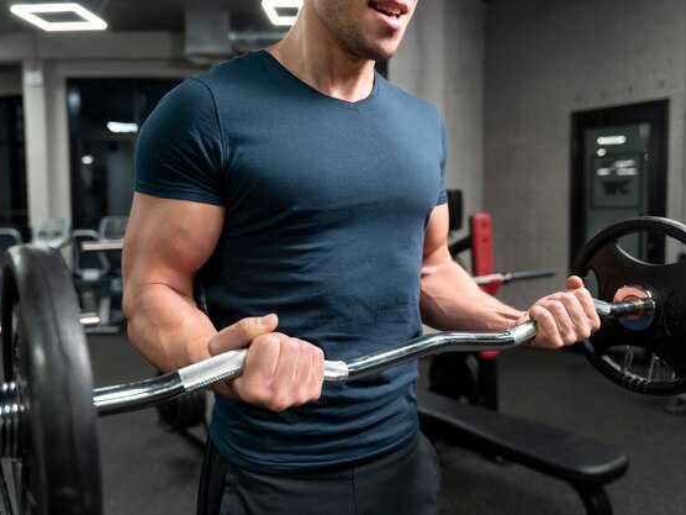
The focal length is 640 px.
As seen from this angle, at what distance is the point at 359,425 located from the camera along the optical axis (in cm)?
92

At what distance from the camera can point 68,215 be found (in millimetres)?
7540

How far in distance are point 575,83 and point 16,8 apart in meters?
4.62

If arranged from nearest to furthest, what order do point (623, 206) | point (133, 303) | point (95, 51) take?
point (133, 303) → point (623, 206) → point (95, 51)

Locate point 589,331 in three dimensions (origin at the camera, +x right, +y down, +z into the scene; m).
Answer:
(0.35, 0.10, 0.89)

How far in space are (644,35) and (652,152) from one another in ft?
2.70

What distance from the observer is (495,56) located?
5620mm

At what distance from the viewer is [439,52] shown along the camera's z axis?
4.98m

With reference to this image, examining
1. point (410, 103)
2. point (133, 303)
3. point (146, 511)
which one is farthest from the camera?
point (146, 511)

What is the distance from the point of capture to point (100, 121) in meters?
7.80

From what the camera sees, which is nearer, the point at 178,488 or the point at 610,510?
the point at 610,510

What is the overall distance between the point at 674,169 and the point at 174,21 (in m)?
5.29

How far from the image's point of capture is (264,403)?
1.98ft

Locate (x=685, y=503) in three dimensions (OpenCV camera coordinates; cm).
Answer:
(132, 95, 244)

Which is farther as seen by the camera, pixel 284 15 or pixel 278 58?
pixel 284 15

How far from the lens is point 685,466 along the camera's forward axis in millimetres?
2790

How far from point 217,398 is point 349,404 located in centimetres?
23

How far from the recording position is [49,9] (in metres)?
5.47

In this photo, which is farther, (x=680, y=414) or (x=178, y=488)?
(x=680, y=414)

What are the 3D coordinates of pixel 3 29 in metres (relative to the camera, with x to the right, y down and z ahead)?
(-3.80, -2.55, 7.15)

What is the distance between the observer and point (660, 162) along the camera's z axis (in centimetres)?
435

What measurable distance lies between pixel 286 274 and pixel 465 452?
2.39 meters

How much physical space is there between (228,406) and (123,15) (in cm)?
670
